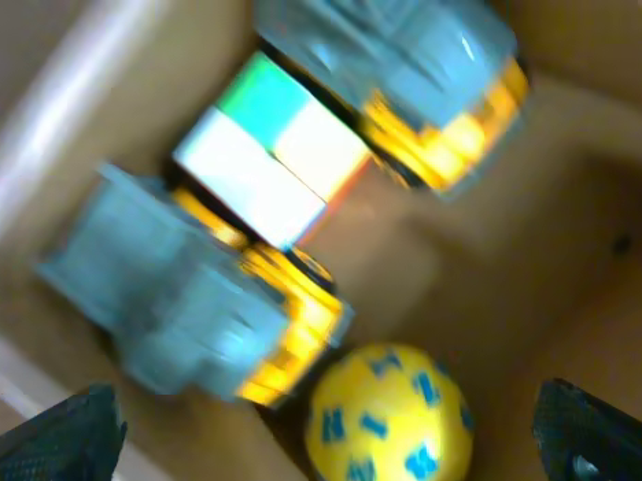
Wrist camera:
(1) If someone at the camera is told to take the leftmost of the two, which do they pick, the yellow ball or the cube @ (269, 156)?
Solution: the cube
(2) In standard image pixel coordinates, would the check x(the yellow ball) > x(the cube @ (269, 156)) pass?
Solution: yes
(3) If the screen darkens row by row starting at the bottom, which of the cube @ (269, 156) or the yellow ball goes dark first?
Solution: the yellow ball
